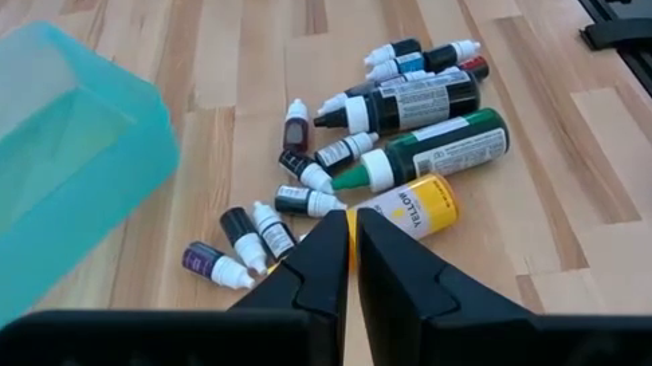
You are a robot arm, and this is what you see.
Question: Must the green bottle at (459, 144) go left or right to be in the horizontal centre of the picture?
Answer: Left.

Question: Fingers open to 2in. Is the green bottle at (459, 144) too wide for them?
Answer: No.

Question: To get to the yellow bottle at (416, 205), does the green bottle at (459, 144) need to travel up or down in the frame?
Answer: Down.

